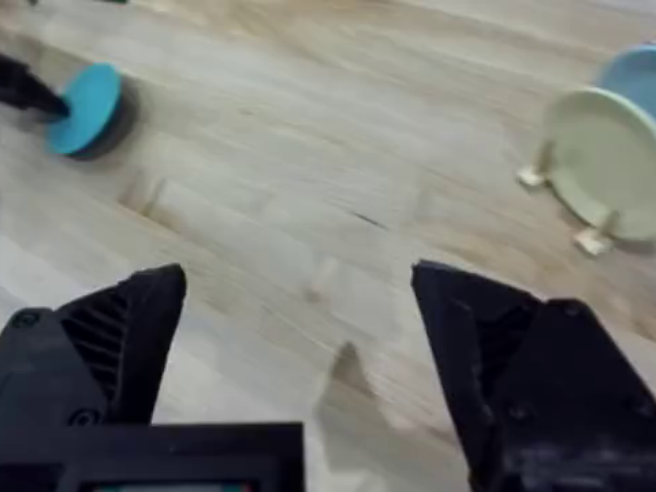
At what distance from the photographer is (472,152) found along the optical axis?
0.453 meters

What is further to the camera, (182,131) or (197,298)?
(182,131)

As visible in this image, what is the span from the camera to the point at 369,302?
0.430 metres

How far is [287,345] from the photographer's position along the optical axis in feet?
1.419

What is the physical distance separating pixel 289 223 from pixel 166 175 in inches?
5.88

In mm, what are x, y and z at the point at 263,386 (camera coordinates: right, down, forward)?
(-56, 120, 426)

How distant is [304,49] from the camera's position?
524mm

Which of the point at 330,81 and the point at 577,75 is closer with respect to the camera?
the point at 577,75

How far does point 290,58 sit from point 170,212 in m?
0.206

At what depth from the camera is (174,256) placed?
1.579 ft

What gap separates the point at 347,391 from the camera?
411mm

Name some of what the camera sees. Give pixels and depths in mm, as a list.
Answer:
- dish rack (593,242): 394 mm

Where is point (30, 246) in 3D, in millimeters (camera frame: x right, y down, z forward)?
(-321, 1, 520)

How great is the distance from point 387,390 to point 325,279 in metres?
0.106

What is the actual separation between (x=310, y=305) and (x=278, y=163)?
147mm

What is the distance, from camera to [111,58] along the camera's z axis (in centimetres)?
57.9

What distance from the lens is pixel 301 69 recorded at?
518 millimetres

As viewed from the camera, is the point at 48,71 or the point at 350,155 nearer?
the point at 350,155
